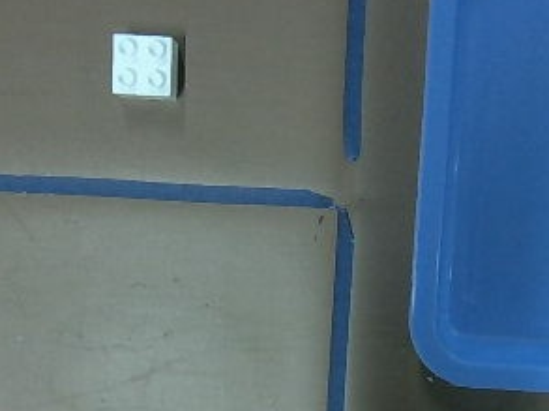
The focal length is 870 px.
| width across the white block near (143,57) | 3 cm. |
